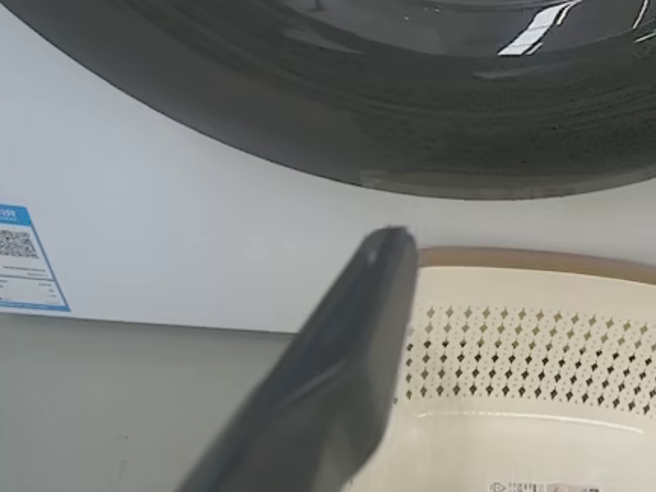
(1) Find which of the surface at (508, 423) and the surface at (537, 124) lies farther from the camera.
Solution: surface at (508, 423)
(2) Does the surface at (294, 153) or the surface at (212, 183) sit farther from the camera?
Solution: surface at (212, 183)
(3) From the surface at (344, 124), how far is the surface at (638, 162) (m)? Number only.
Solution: 0.151
